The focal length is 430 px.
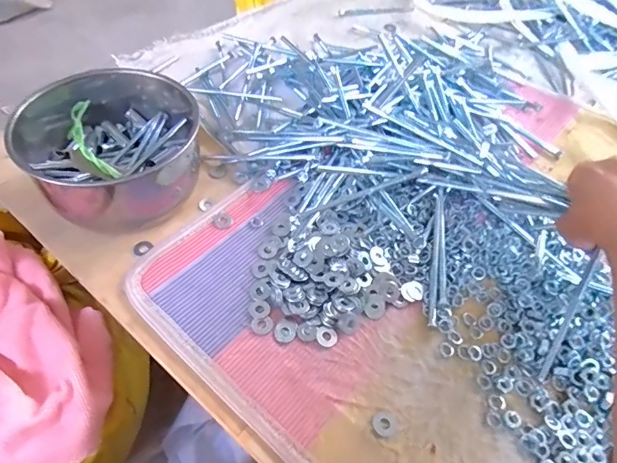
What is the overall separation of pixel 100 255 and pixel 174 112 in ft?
0.570

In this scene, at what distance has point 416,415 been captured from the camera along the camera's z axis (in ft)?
1.132

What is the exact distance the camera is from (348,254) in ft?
1.360

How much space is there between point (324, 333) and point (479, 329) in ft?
0.472

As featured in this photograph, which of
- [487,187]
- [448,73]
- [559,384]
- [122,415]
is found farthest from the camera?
[448,73]

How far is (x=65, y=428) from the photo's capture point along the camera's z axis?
36.9 cm

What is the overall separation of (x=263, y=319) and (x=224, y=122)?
0.284 meters

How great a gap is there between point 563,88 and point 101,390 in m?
0.744

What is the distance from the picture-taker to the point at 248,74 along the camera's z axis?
59.0 cm

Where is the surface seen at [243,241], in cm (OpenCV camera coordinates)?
(-6.5, 1.0, 43.2)

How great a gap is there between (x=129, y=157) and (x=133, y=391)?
0.779 feet

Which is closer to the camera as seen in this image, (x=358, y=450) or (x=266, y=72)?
(x=358, y=450)

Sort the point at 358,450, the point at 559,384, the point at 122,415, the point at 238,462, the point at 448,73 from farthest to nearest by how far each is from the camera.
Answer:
the point at 448,73
the point at 238,462
the point at 122,415
the point at 559,384
the point at 358,450

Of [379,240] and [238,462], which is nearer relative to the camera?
[379,240]

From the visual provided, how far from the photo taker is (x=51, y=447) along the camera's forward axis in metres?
0.365

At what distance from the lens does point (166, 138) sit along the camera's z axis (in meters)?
0.447

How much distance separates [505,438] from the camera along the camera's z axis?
340mm

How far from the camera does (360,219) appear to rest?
17.97 inches

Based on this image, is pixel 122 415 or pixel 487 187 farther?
pixel 487 187

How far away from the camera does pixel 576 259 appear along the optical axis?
1.466 ft

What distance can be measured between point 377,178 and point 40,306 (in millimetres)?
360

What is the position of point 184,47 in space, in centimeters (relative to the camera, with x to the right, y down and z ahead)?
(-18.2, -27.0, 63.8)

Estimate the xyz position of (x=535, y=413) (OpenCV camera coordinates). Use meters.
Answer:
(0.186, 0.149, 0.354)
